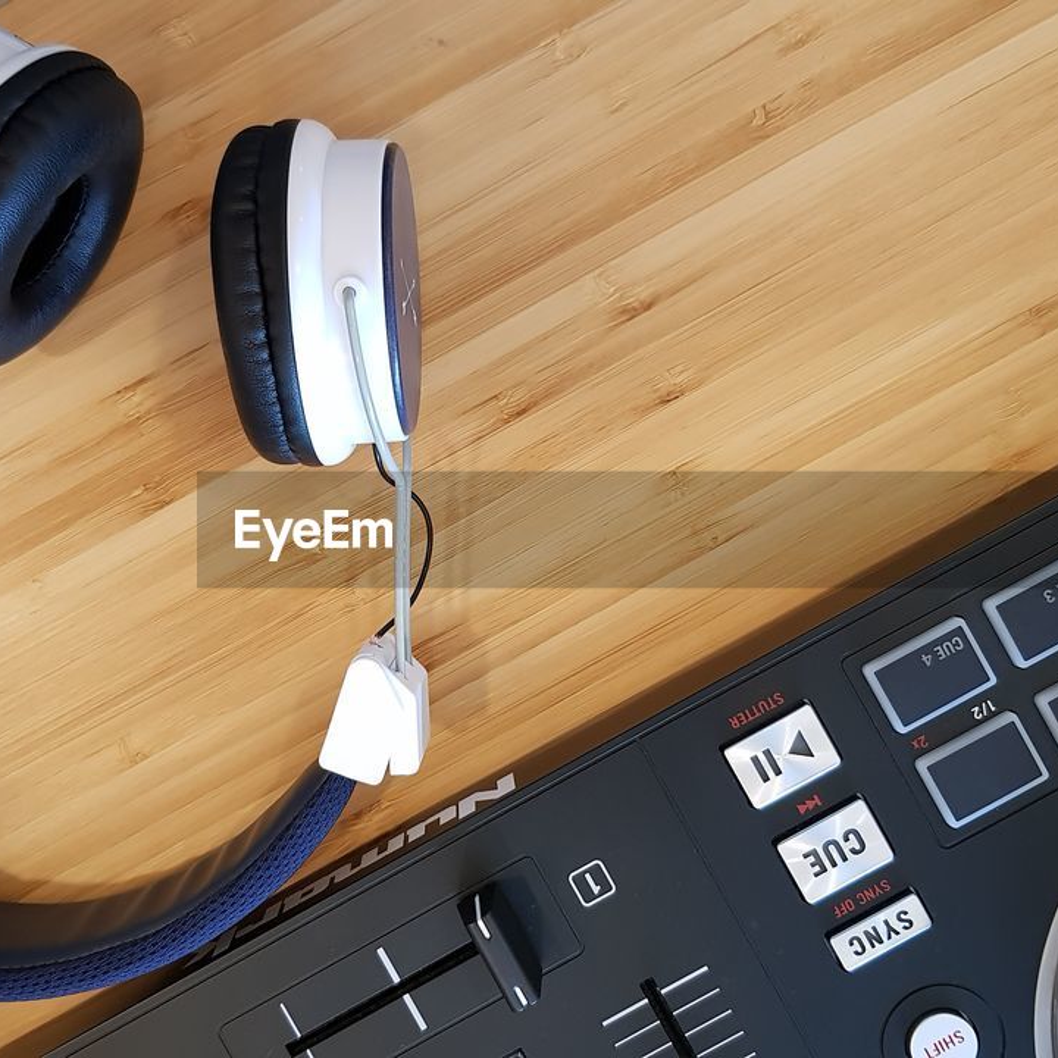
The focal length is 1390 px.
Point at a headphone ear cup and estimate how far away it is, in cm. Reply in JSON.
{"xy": [257, 290], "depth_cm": 27.7}
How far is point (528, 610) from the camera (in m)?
0.338
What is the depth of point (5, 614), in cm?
33.2
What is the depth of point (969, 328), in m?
0.331
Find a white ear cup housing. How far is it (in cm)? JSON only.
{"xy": [363, 268], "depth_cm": 27.2}
